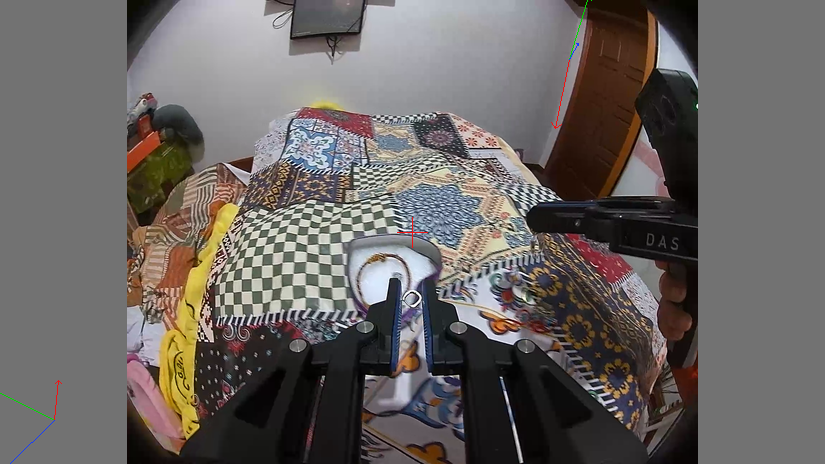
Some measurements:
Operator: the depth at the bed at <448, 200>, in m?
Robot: Maybe 0.320 m.
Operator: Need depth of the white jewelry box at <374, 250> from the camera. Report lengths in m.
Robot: 0.230 m, roughly.
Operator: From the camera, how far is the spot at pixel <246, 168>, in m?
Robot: Depth: 0.636 m.
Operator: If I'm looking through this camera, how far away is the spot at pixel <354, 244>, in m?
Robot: Maybe 0.227 m.
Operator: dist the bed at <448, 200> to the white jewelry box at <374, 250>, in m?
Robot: Around 0.146 m, point to point.
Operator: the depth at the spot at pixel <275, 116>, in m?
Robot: The spot at pixel <275, 116> sits about 1.007 m away.
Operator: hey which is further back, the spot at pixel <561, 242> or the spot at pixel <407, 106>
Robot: It's the spot at pixel <407, 106>.
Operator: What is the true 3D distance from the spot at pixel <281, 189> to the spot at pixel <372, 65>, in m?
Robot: I get 1.125 m.
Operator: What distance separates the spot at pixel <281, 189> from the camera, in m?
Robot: Depth: 0.333 m.
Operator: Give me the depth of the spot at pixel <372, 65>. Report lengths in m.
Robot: Maybe 1.010 m.
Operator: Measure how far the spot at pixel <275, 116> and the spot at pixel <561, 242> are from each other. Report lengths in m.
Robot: My estimate is 1.470 m.
